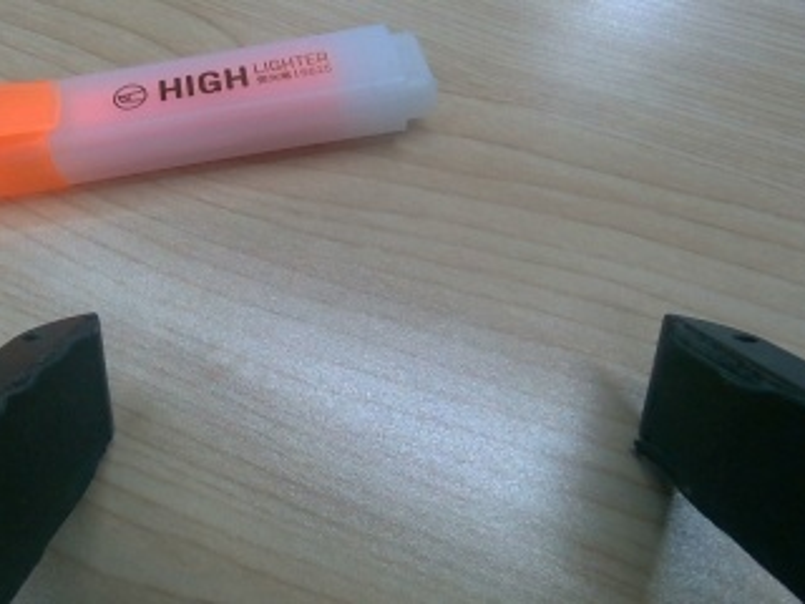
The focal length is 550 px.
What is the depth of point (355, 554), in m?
0.089
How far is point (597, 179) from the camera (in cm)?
12.2
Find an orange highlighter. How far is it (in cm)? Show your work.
Location: (132, 114)
Edges: (131, 70), (148, 169)
Span in the image = √((148 − 131)² + (169 − 70)²) = 100 px
Actual span ≈ 2.2 cm
Distance = focal length × actual span ÷ span in the image = 550 × 2.2 ÷ 100 = 12.1 cm
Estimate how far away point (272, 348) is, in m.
0.104
